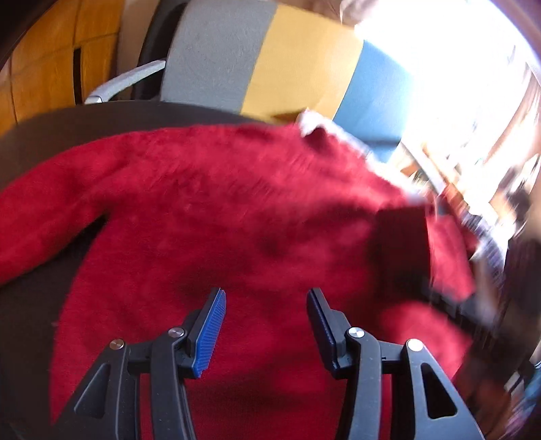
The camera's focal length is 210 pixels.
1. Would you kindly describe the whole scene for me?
A large red garment with long sleeves is spread out on a dark surface, with black and blue gripper fingers in the foreground. Behind it are yellow, grey and blue panels and part of a chair. The right side is bright and blurry.
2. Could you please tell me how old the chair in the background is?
I can't tell from the photo.
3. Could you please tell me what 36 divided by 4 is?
It is 9.
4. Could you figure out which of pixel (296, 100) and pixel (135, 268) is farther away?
pixel (296, 100)
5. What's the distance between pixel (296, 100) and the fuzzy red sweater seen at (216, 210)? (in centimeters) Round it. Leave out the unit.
78
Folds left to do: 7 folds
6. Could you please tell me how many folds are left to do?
There are 7 folds left to do.
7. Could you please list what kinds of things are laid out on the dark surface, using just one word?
Clothing
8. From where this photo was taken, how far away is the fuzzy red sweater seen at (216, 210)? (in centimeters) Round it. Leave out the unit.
17
